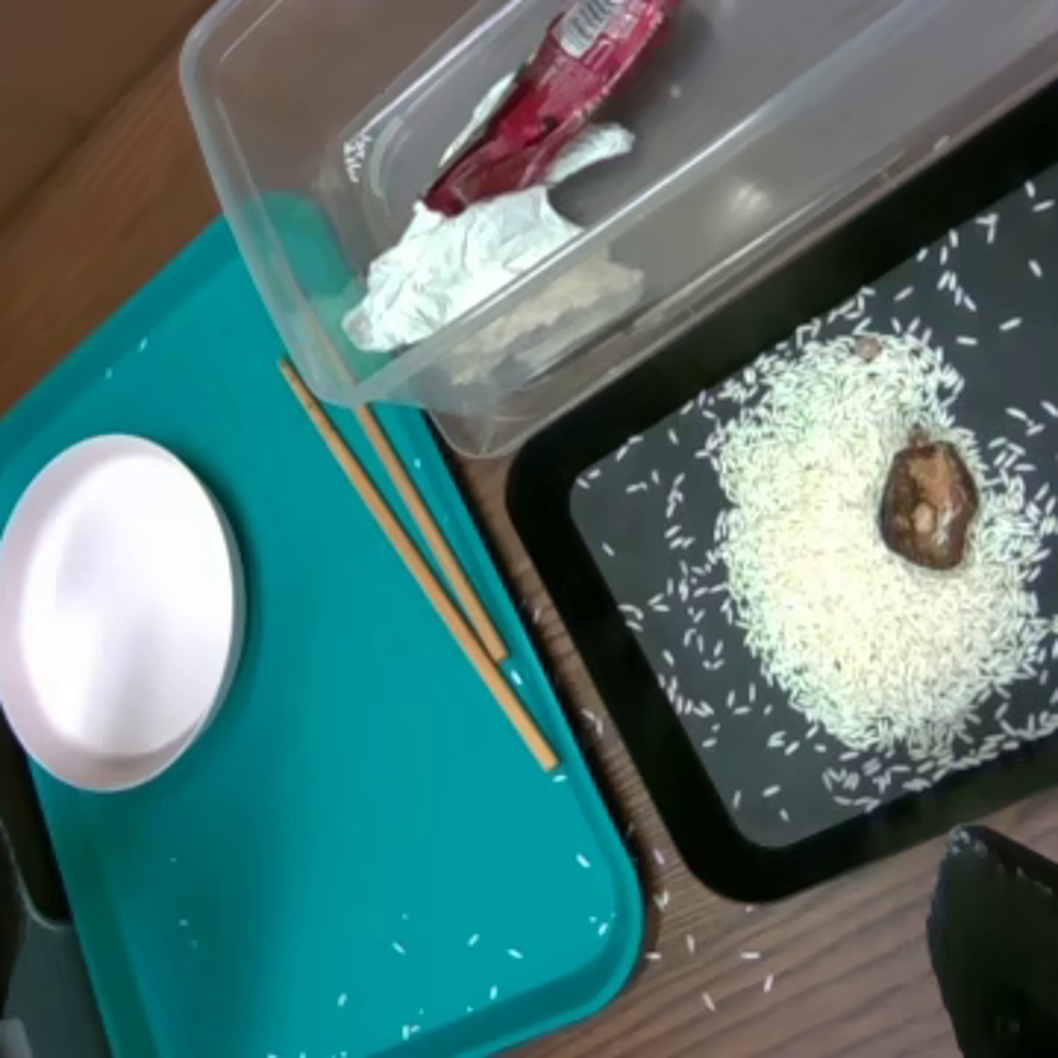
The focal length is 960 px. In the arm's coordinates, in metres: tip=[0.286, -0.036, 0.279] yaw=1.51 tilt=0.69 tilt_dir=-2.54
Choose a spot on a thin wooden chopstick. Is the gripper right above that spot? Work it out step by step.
Thin wooden chopstick: at (527, 736)
Spot straight below the gripper: (827, 687)
Gap right in the picture ≈ -0.119 m
Gap up in the picture ≈ -0.024 m
Picture right, in the arm's axes = (cos(yaw), sin(yaw)) = (cos(1.51), sin(1.51)) = (0.061, 0.998)
Picture up, in the arm's axes = (-sin(yaw), cos(yaw)) = (-0.998, 0.061)
Move = gap right · picture right + gap up · picture up = -0.119 · (0.061, 0.998) + (-0.024) · (-0.998, 0.061) = (0.017, -0.120) m
New position = tip + move = (0.286, -0.036) + (0.017, -0.120) = (0.303, -0.156) m
Distance to move = √(0.017² + (-0.120)²) = 0.121 m
Lined up (within 0.02 m)? 0.121 ≥ 0.02, so no
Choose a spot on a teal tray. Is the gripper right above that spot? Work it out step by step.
Teal tray: at (357, 894)
Spot straight below the gripper: (827, 687)
Gap right in the picture ≈ -0.205 m
Gap up in the picture ≈ -0.102 m
Picture right, in the arm's axes = (cos(yaw), sin(yaw)) = (cos(1.51), sin(1.51)) = (0.061, 0.998)
Picture up, in the arm's axes = (-sin(yaw), cos(yaw)) = (-0.998, 0.061)
Move = gap right · picture right + gap up · picture up = -0.205 · (0.061, 0.998) + (-0.102) · (-0.998, 0.061) = (0.089, -0.211) m
New position = tip + move = (0.286, -0.036) + (0.089, -0.211) = (0.375, -0.247) m
Distance to move = √(0.089² + (-0.211)²) = 0.229 m
Lined up (within 0.02 m)? 0.229 ≥ 0.02, so no
